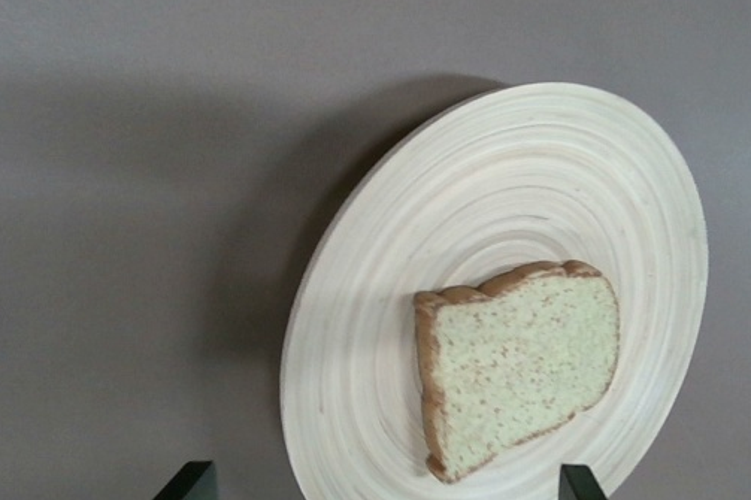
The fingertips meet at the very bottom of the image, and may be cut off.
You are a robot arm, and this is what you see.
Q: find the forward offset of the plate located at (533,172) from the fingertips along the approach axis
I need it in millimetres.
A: About 177 millimetres.
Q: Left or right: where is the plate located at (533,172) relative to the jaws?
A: Right, as far as I can tell.
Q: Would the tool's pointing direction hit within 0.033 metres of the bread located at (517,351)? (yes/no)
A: no
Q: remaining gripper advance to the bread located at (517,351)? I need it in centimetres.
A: The bread located at (517,351) is 19.2 centimetres ahead.
